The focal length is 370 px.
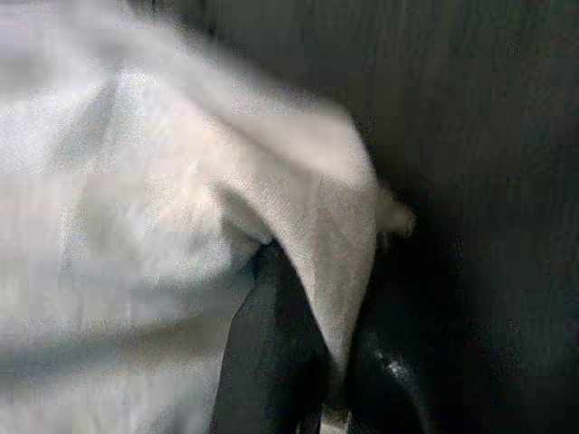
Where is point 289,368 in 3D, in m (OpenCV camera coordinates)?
(0.000, 0.023, 0.055)

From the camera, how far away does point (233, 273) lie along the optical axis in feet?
0.241

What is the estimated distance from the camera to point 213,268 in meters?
0.073

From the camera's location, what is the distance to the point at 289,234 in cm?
6.3

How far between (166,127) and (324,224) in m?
0.051

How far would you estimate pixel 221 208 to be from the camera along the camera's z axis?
0.071 m

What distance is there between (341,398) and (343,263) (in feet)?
0.076

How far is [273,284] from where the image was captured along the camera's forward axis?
60mm

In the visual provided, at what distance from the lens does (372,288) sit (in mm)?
60

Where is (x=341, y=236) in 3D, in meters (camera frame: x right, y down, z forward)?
(0.009, 0.004, 0.063)

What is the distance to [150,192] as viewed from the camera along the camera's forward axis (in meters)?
0.081

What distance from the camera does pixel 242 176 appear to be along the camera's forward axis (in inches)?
2.81

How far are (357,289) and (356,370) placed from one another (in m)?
0.012

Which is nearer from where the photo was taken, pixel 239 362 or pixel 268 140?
pixel 239 362

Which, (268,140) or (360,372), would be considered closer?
(360,372)

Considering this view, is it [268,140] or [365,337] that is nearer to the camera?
[365,337]

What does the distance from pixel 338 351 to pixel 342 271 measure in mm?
13

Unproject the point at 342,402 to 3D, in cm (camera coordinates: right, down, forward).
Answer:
(0.9, 3.2, 6.3)

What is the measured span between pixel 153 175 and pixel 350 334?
0.181 feet

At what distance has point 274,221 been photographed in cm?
6.5
